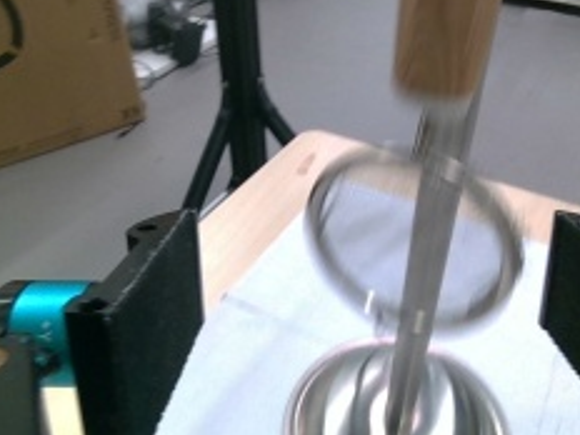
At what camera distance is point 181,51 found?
2.219 metres

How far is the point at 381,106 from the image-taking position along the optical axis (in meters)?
1.983

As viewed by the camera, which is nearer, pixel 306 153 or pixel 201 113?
pixel 306 153

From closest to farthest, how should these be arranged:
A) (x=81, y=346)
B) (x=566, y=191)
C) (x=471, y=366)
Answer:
1. (x=81, y=346)
2. (x=471, y=366)
3. (x=566, y=191)

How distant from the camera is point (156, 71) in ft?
7.129

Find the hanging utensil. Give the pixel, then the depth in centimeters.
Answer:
(421, 206), 23.4 centimeters

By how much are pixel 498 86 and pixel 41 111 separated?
1.652m

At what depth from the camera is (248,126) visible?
4.619 ft

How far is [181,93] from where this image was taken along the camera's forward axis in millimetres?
2083

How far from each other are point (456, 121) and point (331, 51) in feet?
7.511

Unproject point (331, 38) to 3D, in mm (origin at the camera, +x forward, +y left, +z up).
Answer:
(2478, -191, 821)

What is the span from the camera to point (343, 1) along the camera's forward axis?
2877mm

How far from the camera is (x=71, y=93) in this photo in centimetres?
171.1

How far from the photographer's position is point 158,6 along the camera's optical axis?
2235 millimetres

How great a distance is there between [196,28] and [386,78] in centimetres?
78.8

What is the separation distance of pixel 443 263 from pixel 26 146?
1.736 metres

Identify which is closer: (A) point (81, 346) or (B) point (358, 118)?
(A) point (81, 346)

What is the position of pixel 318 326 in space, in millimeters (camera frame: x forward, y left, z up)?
(426, -23, -85)
